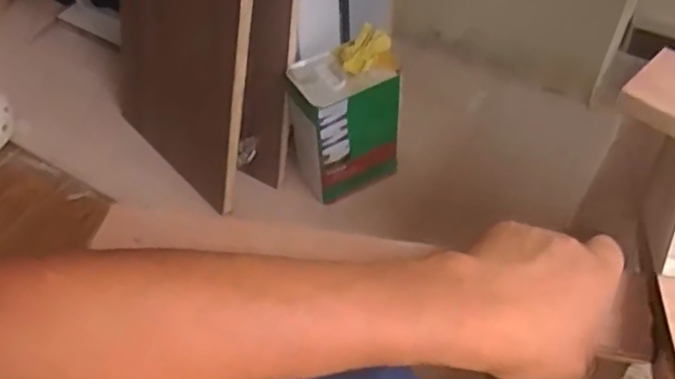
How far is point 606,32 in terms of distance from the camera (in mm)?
1158

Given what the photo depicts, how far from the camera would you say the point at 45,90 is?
4.643 ft

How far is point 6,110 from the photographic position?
3.888ft

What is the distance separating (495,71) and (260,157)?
52.9cm

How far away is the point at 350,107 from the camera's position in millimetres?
940

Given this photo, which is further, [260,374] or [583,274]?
[583,274]

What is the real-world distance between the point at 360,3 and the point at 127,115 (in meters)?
0.48

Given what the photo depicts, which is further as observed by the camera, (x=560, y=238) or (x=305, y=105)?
(x=305, y=105)

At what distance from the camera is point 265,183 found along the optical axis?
1064mm

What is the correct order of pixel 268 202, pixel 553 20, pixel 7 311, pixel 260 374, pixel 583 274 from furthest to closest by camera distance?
pixel 553 20, pixel 268 202, pixel 583 274, pixel 260 374, pixel 7 311

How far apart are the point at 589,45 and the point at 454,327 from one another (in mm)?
1036

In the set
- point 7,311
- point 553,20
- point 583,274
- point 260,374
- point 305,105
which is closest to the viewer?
point 7,311

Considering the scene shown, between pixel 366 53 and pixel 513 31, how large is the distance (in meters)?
0.43

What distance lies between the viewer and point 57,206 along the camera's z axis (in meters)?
1.11

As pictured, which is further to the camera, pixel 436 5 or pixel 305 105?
pixel 436 5

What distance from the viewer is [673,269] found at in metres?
0.42

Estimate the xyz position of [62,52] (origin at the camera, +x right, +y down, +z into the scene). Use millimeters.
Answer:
(-626, -312, 1418)

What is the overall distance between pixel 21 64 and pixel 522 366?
1331 mm

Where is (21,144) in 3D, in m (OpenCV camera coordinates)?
(-0.607, -0.087, 1.195)

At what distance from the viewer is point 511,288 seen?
0.33 metres

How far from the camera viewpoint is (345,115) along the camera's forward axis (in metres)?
0.94

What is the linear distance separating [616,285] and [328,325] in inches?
7.87

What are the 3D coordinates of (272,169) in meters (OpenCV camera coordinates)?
(-0.112, -0.035, 1.067)
